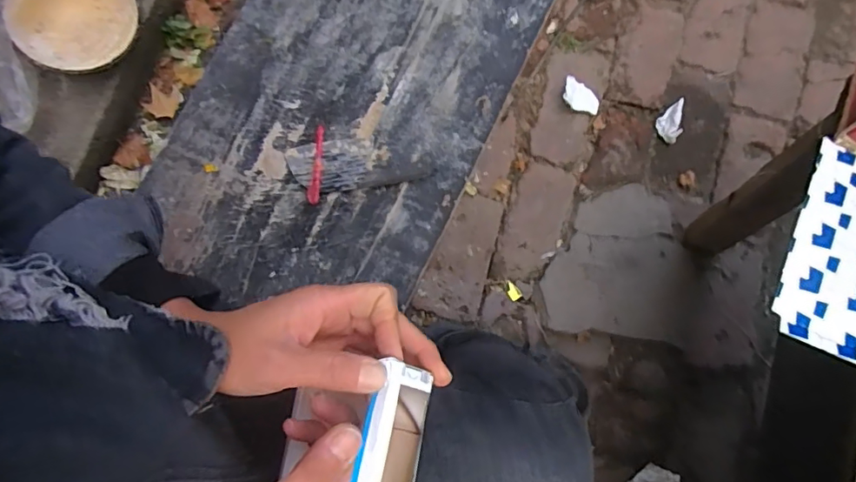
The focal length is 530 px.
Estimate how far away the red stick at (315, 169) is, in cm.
87.9
